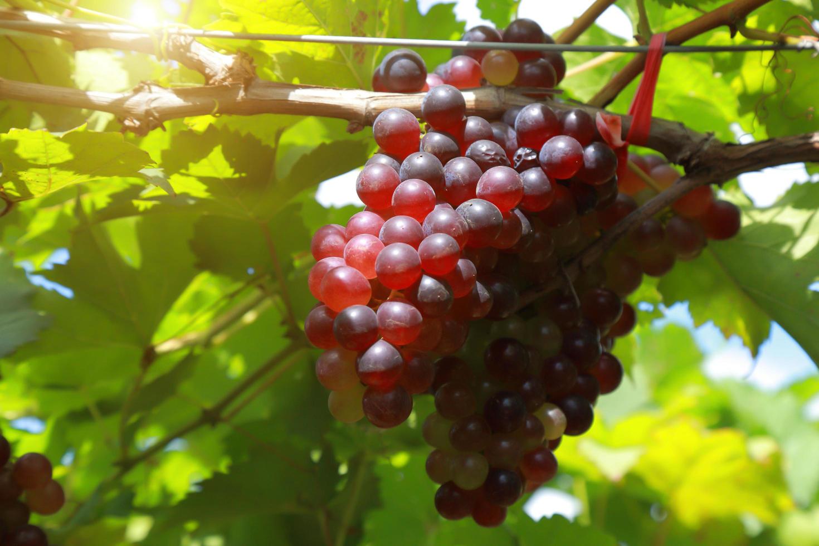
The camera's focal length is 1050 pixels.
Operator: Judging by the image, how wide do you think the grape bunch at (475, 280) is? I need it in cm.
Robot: Something like 12.9 cm.
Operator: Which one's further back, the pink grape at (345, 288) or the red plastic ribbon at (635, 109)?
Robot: The red plastic ribbon is the farther one.
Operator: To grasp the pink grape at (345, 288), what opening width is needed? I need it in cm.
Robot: Close to 1.7 cm.
